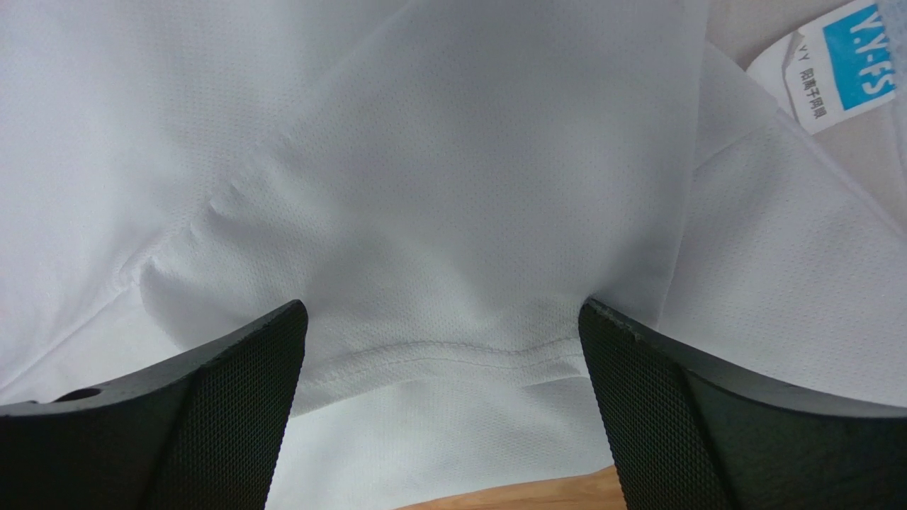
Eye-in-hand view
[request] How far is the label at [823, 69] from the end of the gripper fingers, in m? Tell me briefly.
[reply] Approximately 0.116 metres.
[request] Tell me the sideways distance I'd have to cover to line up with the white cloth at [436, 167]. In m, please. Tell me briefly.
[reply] 0.003 metres to the left.
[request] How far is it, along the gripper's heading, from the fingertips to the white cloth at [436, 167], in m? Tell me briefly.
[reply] I'd say 0.024 metres.
